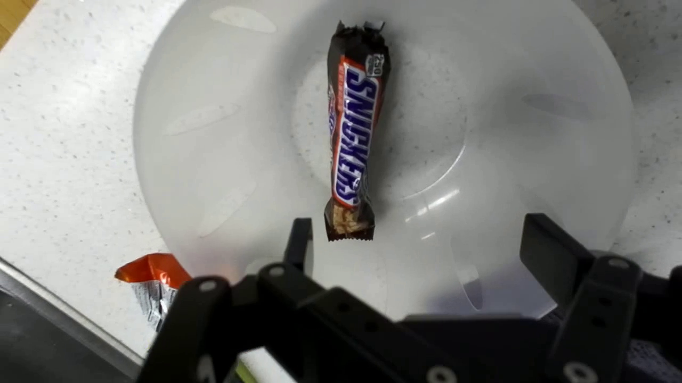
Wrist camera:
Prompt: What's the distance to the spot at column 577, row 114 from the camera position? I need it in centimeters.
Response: 15.5

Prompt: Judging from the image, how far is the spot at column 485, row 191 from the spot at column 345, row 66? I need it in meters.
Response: 0.114

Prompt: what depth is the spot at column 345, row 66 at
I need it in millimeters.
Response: 185

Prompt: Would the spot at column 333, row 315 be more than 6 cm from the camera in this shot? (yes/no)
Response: Yes.

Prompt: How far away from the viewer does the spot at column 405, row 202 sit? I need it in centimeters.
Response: 26.0

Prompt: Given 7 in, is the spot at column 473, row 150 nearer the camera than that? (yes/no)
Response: No.

